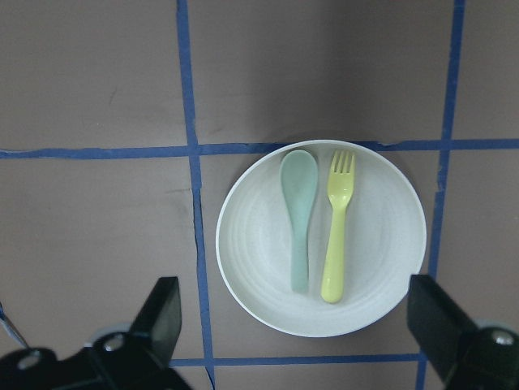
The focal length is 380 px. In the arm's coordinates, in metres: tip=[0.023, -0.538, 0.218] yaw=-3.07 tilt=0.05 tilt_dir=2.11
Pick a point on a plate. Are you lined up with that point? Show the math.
Plate: pixel (384, 235)
Going straight down, the gripper lands at: (277, 179)
Error right in the picture ~ 0.109 m
Error up in the picture ~ -0.063 m
Picture right, in the arm's axes = (cos(yaw), sin(yaw)) = (cos(-3.07), sin(-3.07)) = (-0.997, -0.072)
Picture up, in the arm's axes = (-sin(yaw), cos(yaw)) = (0.072, -0.997)
Move = error right * picture right + error up * picture up = 0.109 * (-0.997, -0.072) + (-0.063) * (0.072, -0.997) = (-0.113, 0.055) m
New position = tip + move = (0.023, -0.538) + (-0.113, 0.055) = (-0.090, -0.483) m
Distance to move = sqrt((-0.113)**2 + 0.055**2) = 0.126 m
Lined up (within 0.02 m)? 0.126 >= 0.02, so no
